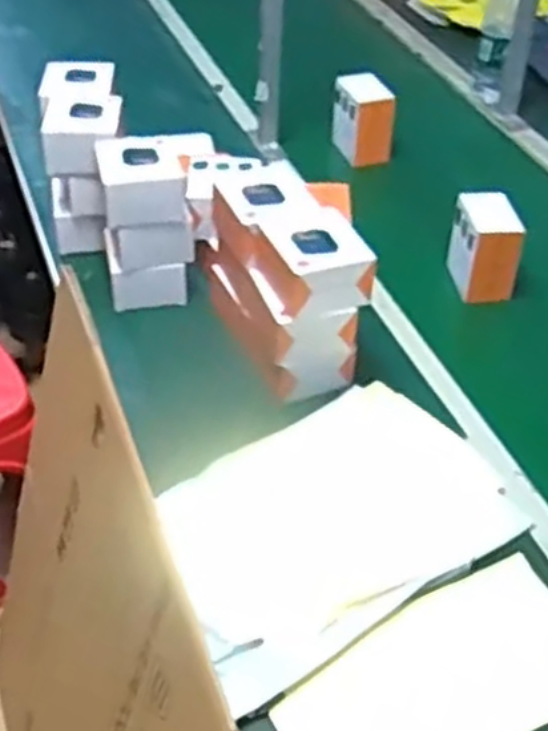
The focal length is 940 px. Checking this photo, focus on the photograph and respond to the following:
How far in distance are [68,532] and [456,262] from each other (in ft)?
2.040

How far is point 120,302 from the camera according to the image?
4.014 ft

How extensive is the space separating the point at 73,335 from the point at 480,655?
60.3 centimetres

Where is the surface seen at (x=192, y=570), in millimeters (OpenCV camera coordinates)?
(-79, 198, 888)

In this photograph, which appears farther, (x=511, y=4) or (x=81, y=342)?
(x=511, y=4)

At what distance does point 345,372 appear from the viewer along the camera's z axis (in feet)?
3.677

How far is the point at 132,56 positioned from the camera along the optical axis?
1783 mm

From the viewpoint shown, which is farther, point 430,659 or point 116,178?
point 116,178

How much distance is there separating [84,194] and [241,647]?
69.4 centimetres

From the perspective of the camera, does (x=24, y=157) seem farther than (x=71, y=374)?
Yes

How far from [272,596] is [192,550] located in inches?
3.55

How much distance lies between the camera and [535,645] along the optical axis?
34.05 inches

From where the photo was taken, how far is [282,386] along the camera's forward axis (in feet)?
3.593

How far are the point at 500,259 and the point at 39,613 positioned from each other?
821 millimetres

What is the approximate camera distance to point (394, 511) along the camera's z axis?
98.2 cm

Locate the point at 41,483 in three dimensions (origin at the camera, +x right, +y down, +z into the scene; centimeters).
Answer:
(-32.2, 16.3, 128.1)

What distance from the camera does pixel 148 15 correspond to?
6.274ft

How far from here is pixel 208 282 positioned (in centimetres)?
123.0

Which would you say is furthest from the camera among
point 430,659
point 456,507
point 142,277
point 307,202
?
point 142,277

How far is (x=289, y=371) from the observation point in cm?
108.7

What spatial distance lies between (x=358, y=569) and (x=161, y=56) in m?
1.168

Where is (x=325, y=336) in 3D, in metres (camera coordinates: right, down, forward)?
(0.057, -0.031, 1.068)

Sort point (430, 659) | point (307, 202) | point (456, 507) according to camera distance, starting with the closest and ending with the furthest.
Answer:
point (430, 659) → point (456, 507) → point (307, 202)
